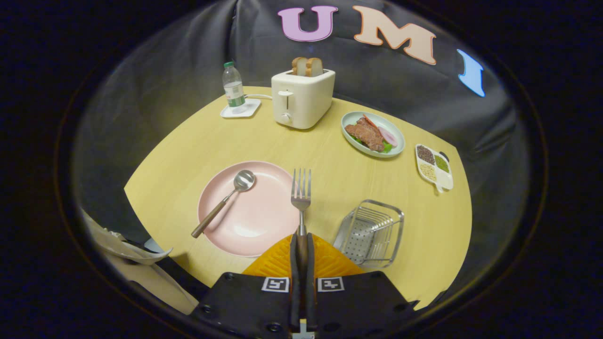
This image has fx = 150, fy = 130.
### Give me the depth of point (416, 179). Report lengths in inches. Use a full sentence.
From the lens, point (416, 179) is about 13.5 inches away.

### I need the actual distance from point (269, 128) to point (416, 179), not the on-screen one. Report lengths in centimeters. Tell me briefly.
Straight-line distance, point (269, 128) to point (416, 179): 45.7 centimeters.

